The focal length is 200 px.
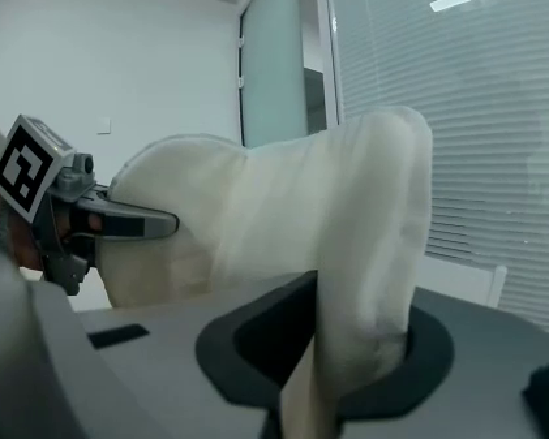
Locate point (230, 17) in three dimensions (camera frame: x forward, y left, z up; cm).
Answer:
(108.9, 46.7, 153.3)

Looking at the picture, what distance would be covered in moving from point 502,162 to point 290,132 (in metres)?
0.695

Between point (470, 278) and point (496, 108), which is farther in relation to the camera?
point (470, 278)

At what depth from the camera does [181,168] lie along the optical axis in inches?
8.39

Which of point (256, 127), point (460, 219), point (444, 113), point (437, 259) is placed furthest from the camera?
point (256, 127)

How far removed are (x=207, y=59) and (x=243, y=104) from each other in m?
0.447

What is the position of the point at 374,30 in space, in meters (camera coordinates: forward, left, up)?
(0.366, -0.274, 0.565)

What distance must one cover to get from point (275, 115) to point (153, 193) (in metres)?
0.773

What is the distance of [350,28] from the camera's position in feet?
1.416

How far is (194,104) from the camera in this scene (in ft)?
4.045

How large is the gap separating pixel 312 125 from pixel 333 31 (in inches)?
14.76

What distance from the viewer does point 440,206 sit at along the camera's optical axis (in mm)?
386

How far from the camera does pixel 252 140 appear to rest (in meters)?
1.224

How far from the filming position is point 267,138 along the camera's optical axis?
37.81 inches

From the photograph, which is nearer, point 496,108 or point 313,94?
point 496,108

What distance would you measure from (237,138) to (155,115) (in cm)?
59.4

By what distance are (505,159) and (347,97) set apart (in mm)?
505

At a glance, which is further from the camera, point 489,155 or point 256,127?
point 256,127

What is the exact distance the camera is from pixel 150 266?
0.693 ft

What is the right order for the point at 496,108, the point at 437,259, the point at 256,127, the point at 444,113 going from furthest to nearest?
the point at 256,127 > the point at 437,259 > the point at 444,113 > the point at 496,108

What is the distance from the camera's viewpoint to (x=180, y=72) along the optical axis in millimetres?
1120

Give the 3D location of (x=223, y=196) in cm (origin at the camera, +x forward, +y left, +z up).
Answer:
(23.4, 6.0, 2.6)

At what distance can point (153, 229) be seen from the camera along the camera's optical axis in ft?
0.592
